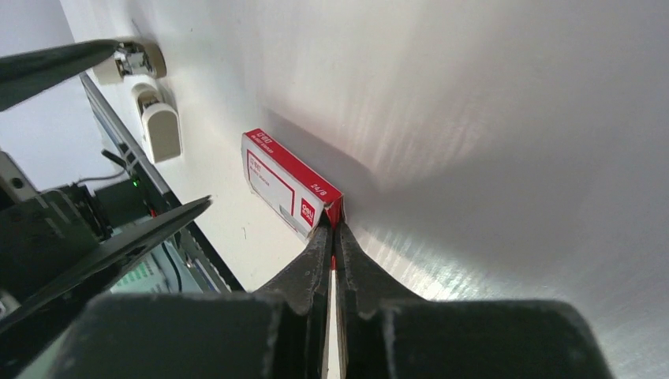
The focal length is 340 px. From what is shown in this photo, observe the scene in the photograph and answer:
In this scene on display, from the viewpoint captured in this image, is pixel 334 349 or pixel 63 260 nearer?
pixel 334 349

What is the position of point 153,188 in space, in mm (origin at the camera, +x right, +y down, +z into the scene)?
(-259, -2, 474)

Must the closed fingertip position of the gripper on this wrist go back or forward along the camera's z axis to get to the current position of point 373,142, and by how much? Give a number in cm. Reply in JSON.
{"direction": "back", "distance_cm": 2.3}

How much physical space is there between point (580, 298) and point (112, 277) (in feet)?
0.595

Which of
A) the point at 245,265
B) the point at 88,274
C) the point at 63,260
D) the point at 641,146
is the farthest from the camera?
the point at 245,265

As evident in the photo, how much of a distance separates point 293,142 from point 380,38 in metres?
0.075

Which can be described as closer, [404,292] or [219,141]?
[404,292]

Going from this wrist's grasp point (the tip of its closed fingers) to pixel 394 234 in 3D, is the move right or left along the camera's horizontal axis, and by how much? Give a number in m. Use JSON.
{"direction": "right", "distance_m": 0.025}

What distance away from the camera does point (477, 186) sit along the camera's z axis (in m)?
0.101

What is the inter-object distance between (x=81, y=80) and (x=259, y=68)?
0.674 m

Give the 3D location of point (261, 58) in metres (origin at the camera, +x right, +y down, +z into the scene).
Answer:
(-0.036, -0.062, 0.161)

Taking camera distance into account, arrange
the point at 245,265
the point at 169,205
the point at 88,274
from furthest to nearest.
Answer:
the point at 169,205, the point at 245,265, the point at 88,274

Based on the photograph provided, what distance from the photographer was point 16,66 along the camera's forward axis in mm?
132

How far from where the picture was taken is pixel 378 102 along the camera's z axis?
11.7 cm

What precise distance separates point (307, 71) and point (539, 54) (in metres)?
0.088

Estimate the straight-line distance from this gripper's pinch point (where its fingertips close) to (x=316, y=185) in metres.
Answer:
0.021

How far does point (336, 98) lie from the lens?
5.20 inches

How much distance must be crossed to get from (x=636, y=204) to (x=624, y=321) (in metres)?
0.033

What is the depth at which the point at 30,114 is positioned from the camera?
2.031ft

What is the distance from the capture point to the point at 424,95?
0.337ft

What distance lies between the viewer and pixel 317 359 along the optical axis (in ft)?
0.191

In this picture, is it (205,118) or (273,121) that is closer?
(273,121)

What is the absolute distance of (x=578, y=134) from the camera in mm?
76

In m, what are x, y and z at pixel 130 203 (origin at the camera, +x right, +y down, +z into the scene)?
(-0.297, 0.019, 0.482)

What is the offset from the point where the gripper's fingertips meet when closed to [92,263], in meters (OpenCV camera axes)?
(-0.110, 0.017, 0.004)

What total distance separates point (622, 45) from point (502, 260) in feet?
0.207

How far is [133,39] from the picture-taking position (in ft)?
0.917
